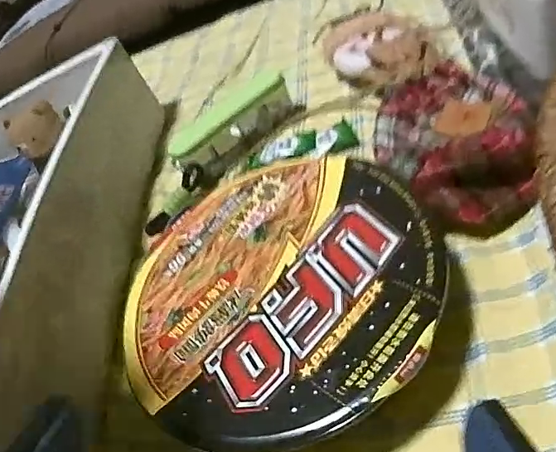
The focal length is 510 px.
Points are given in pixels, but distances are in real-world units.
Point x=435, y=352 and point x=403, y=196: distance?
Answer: Around 77 millimeters, point to point.
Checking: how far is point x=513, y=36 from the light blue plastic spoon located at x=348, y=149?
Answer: The camera can't see the light blue plastic spoon from here.
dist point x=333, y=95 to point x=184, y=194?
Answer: About 146 millimeters.
